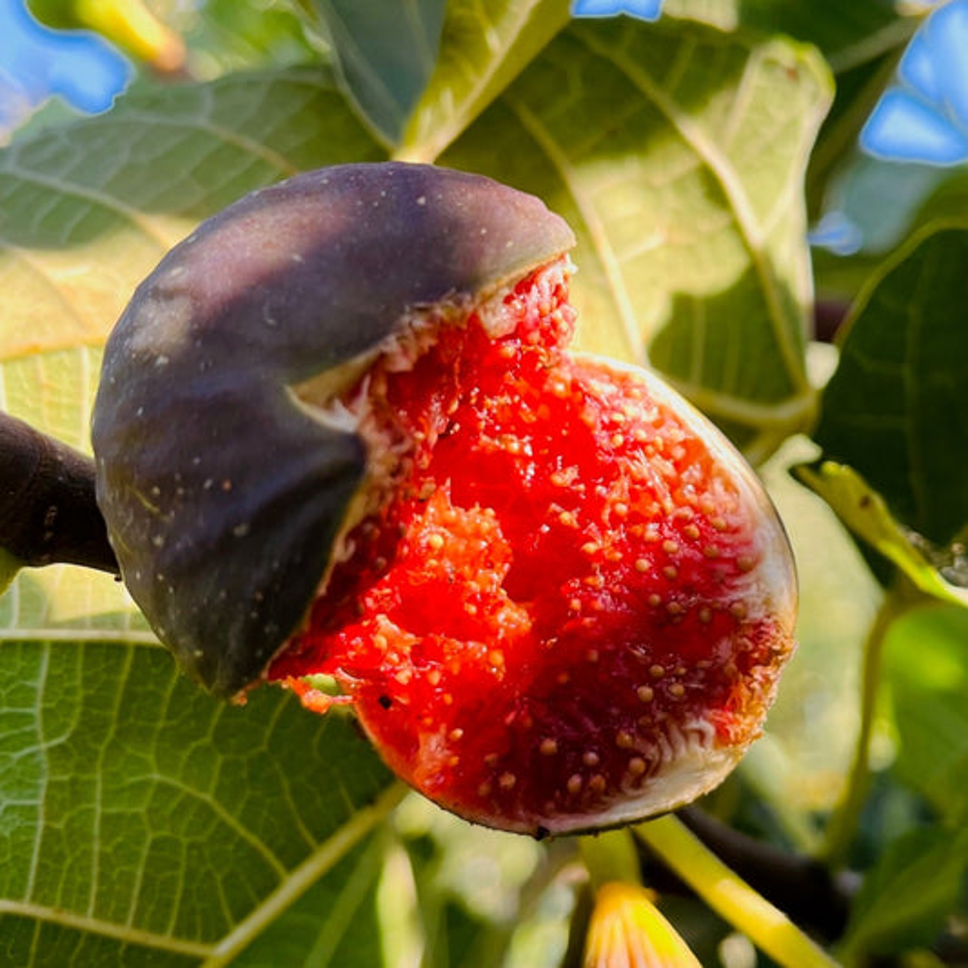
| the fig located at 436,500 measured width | 5.6cm |
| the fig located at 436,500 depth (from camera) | 13.8cm |
